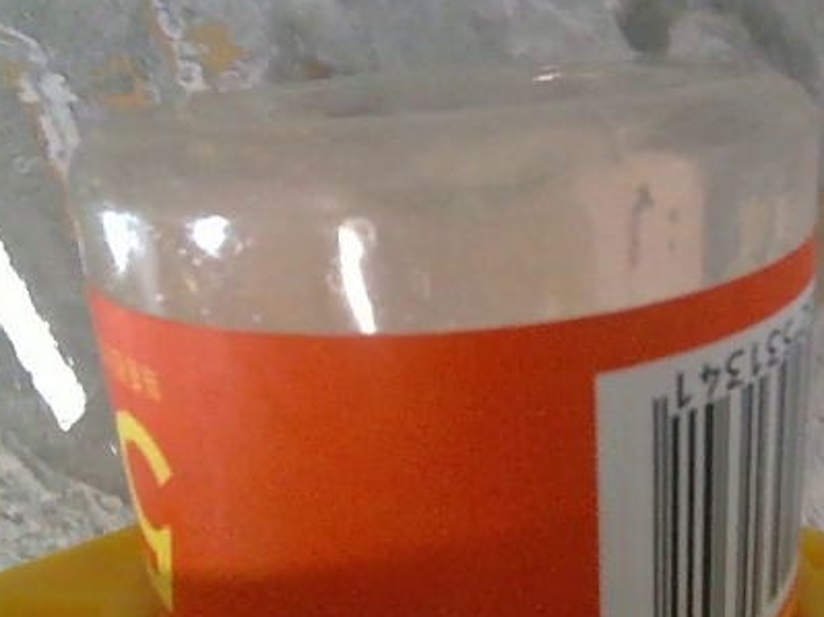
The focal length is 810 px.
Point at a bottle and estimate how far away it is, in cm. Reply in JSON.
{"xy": [455, 335], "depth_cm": 5.1}
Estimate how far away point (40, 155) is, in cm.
9.9
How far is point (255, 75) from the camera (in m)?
0.100
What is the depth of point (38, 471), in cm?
10.8
